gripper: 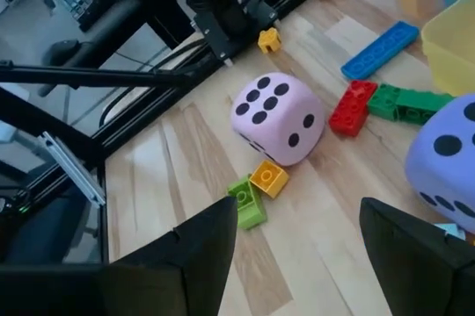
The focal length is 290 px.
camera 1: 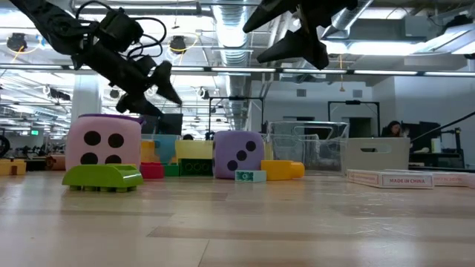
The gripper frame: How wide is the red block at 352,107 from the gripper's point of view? 3.6 centimetres
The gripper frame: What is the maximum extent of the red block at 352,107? 6.9 centimetres
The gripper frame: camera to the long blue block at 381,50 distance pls 35.6 centimetres
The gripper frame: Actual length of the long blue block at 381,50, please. 10.2 centimetres
